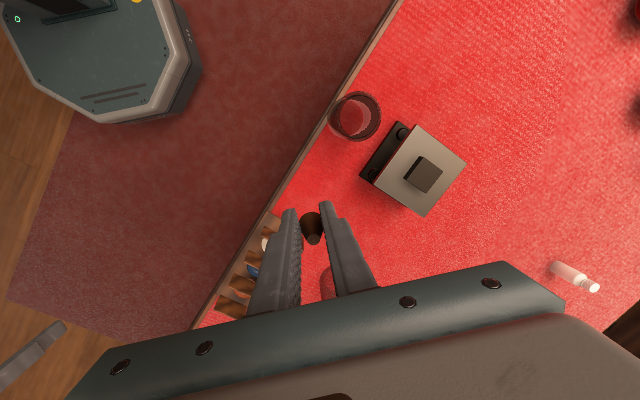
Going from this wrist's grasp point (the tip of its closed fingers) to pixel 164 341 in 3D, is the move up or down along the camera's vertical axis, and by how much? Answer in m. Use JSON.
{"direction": "down", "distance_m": 0.028}

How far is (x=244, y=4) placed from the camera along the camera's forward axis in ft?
3.470

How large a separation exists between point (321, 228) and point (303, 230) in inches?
0.59

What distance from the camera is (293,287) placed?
4.54 inches

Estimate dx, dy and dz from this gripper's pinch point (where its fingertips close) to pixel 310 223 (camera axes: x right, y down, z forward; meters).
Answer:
(0.001, 0.004, -0.009)

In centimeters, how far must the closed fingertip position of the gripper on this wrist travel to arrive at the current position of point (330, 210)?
3.4

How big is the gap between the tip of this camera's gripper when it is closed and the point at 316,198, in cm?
34.8

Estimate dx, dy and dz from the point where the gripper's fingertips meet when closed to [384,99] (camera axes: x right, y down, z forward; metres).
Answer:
(0.143, -0.224, 0.294)

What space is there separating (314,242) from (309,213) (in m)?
0.032

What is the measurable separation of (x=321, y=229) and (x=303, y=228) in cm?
1.5

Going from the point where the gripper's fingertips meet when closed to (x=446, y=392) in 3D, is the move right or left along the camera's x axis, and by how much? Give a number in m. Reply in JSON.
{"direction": "right", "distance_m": 0.032}

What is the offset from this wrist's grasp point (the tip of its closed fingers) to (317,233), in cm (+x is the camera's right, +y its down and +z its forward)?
(0.7, 1.1, -1.9)

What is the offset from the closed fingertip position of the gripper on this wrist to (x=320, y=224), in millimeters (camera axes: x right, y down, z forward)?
(9, 5, -5)

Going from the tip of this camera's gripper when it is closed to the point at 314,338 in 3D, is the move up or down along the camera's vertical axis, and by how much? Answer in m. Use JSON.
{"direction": "down", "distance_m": 0.021}

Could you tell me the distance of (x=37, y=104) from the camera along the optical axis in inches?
44.34

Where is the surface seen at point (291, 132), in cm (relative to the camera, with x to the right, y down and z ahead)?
(-14.6, -34.6, 123.5)

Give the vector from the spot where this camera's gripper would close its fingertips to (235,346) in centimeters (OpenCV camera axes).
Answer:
(-1.4, 2.5, -14.2)

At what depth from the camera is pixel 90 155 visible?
1.194 metres

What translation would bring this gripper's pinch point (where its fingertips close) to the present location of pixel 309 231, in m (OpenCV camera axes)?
(0.001, 0.010, -0.017)

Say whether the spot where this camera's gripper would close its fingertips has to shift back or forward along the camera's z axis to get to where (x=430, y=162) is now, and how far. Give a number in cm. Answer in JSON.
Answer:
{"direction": "forward", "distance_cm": 22.2}
